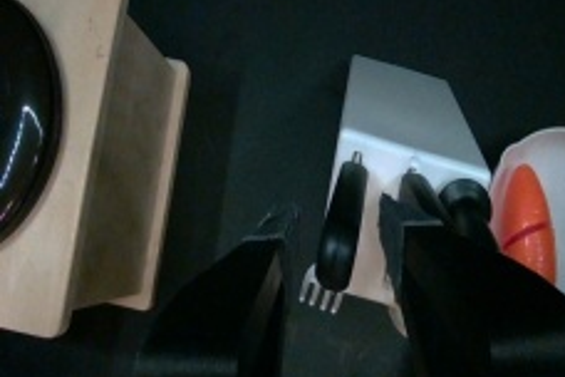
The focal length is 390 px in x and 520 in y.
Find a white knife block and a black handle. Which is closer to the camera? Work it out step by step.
White knife block: pixel (397, 167), depth ~ 17.1 cm
Black handle: pixel (338, 231), depth ~ 12.2 cm
Compare the depths: 12.2 < 17.1
Closer: black handle
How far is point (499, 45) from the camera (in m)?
0.304
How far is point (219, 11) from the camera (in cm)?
31.8
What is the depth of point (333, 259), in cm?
12.0
